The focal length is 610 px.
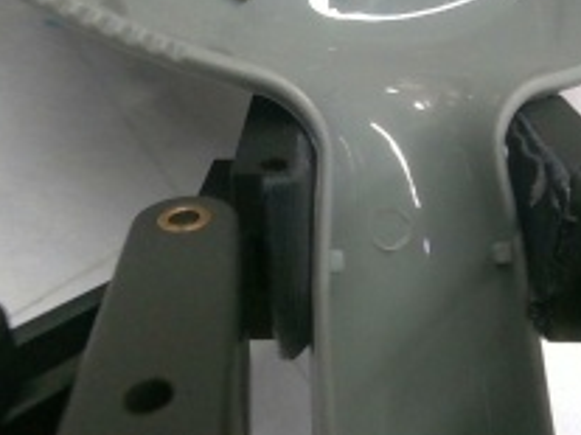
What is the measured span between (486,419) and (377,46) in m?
0.063

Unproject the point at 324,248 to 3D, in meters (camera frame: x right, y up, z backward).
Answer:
(0.005, -0.004, -0.081)

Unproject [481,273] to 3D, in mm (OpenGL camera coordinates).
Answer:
(26, -8, -80)

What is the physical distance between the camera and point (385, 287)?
8.1 centimetres

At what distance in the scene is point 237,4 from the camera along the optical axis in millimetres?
105

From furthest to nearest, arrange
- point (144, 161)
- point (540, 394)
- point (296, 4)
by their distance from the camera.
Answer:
point (144, 161) > point (296, 4) > point (540, 394)

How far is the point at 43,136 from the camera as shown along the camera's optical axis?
0.126 metres

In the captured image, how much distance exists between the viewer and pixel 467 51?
100mm

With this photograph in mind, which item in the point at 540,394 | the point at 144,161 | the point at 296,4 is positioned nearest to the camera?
the point at 540,394

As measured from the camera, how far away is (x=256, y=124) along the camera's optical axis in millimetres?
87

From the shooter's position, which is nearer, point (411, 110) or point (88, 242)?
point (411, 110)

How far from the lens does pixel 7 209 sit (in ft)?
0.395

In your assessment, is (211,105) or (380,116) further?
(211,105)

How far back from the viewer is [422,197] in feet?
0.278

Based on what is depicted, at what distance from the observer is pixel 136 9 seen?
0.316ft

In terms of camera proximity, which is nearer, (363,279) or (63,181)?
(363,279)

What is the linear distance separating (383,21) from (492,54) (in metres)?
0.020

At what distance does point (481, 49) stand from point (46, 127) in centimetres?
8.6

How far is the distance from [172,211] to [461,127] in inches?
1.71

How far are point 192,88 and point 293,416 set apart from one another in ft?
0.239

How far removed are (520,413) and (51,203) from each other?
9.2 centimetres

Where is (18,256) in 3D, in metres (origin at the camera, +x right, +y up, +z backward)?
(-0.049, -0.007, -0.118)

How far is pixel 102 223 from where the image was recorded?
0.404 feet
